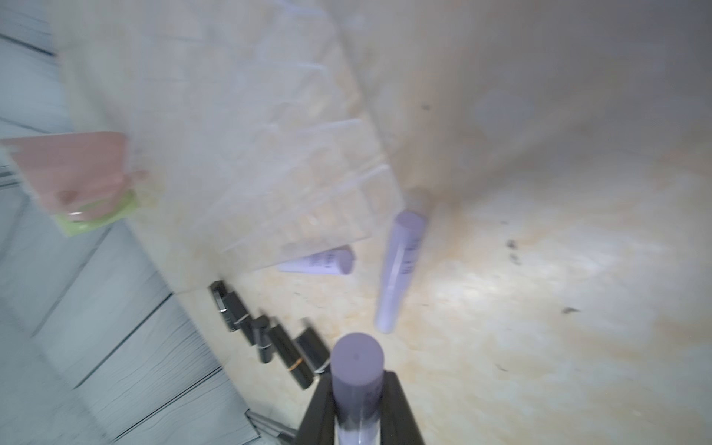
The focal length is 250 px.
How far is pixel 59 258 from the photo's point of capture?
0.533m

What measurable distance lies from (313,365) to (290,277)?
83 millimetres

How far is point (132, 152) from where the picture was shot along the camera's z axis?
0.330 m

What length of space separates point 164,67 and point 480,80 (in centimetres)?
25.4

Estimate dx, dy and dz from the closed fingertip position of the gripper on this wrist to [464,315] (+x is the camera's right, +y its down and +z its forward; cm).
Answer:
(6.3, -1.0, 4.6)

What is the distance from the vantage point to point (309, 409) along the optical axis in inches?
2.90

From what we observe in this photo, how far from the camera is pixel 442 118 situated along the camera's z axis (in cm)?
10.5

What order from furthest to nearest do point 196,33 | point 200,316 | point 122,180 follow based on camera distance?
point 200,316 → point 122,180 → point 196,33

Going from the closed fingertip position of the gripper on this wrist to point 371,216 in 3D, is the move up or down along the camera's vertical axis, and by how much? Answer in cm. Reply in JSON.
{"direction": "up", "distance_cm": 6.2}

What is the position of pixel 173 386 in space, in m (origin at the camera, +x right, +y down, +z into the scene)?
(-0.424, 0.329, 0.590)

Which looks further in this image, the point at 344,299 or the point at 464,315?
the point at 344,299

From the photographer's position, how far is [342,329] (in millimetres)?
226

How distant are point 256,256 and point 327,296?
0.098m

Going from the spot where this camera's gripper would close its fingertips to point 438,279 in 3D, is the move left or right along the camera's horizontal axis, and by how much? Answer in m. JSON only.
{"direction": "right", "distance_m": 0.048}

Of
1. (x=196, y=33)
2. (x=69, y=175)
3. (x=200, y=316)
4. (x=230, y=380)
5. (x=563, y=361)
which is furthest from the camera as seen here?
(x=230, y=380)

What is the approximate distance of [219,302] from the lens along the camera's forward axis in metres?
0.356

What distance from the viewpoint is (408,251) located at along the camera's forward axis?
0.128m

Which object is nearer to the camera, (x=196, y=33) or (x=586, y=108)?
(x=586, y=108)

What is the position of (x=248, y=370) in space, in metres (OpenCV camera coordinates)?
(-0.210, 0.250, 0.503)

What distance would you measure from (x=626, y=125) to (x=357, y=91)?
9.9 centimetres

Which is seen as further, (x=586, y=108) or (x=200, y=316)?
(x=200, y=316)

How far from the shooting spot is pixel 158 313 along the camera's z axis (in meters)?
0.602

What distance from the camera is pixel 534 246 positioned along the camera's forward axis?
10.5 cm

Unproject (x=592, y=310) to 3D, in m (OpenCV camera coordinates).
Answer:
(0.099, 0.028, 0.103)

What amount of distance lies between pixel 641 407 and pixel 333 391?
135mm

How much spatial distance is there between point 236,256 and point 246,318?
0.092 metres

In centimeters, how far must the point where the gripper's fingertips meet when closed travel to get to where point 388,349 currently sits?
10.9
